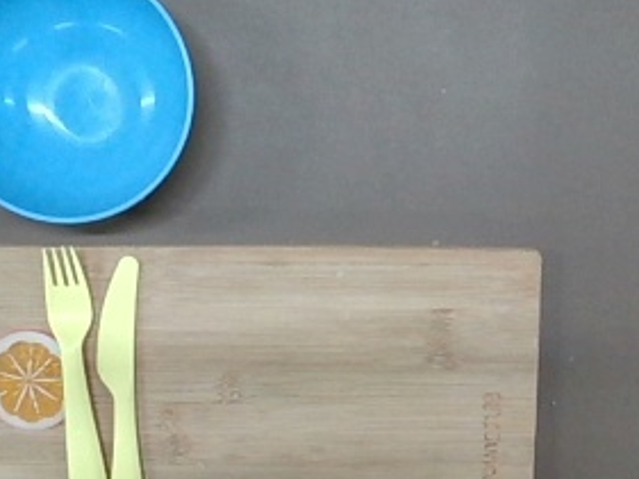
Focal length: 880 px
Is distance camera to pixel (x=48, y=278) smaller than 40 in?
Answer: Yes.
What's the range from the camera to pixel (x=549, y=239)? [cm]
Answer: 51.1 cm.
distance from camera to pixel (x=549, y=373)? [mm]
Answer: 515 mm.
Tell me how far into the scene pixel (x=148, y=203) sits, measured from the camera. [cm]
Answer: 51.3 cm.
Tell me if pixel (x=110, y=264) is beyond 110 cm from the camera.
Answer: No.
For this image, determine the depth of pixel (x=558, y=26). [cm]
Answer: 50.5 cm.
